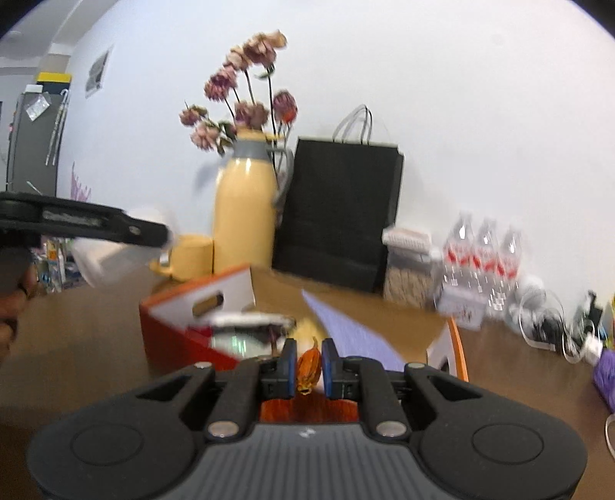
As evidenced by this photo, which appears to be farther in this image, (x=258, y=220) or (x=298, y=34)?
(x=298, y=34)

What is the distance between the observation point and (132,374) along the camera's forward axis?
10.21 inches

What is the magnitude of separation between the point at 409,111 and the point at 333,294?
1.663 feet

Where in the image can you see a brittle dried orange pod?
(308,365)

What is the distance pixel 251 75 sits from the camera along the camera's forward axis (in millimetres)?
735

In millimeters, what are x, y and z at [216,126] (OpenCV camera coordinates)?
(-236, -389, 634)

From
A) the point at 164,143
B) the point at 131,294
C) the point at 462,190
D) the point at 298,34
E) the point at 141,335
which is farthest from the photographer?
the point at 164,143

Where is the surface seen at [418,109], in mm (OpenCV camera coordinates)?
(267, -412, 572)

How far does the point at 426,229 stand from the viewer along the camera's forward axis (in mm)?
639

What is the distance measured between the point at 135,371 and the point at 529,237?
78.5 centimetres

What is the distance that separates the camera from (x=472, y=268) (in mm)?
559

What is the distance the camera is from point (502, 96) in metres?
0.462

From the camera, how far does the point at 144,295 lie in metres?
0.449

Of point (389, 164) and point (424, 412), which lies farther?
point (389, 164)

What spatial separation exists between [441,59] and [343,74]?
269mm

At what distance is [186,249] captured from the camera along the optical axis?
523mm

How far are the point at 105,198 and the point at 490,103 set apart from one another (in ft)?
5.803

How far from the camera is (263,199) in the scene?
1.829 feet
